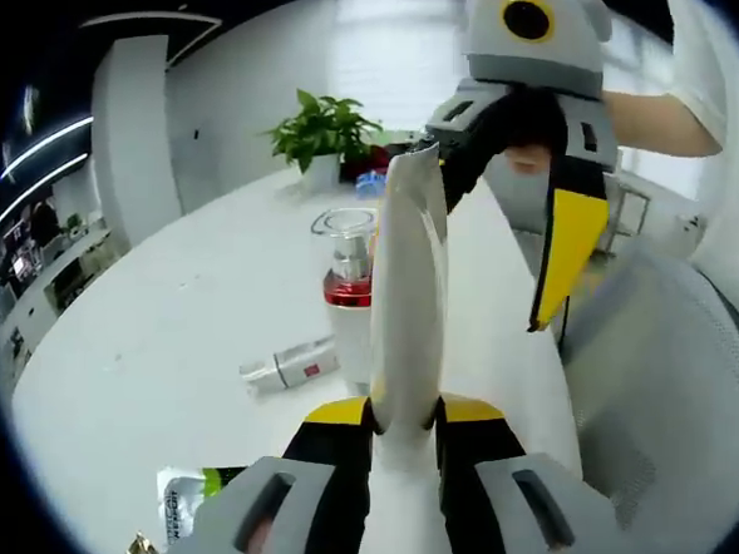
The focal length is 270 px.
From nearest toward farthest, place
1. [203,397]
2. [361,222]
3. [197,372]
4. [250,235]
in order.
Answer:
[361,222] → [203,397] → [197,372] → [250,235]

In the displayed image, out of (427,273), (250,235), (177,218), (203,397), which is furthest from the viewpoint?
(177,218)

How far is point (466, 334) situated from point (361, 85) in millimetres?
2274

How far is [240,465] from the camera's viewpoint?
0.17 meters

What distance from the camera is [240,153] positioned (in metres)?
2.30

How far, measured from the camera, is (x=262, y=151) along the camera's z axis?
7.422ft

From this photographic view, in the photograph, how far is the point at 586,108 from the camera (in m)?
0.08

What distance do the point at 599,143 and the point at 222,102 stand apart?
10.162ft

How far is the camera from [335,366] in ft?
0.81

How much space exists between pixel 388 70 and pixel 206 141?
6.645 feet

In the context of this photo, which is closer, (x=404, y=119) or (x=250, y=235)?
(x=250, y=235)

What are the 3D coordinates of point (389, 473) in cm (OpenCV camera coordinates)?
(1.2, 15.1, 16.4)

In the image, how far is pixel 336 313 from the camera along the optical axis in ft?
0.52

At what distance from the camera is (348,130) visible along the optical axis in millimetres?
828

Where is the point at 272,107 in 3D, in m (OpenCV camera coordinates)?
(-0.948, -1.590, 2.011)

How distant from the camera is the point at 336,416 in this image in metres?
0.09

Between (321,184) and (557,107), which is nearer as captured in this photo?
(557,107)

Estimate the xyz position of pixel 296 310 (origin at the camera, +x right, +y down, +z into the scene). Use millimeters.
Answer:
(-98, 44, 345)

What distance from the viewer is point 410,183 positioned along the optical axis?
6.4 cm

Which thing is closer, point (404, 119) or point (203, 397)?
point (203, 397)

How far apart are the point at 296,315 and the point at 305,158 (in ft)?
2.08

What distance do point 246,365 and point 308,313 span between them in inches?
4.68

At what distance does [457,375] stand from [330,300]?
159 mm
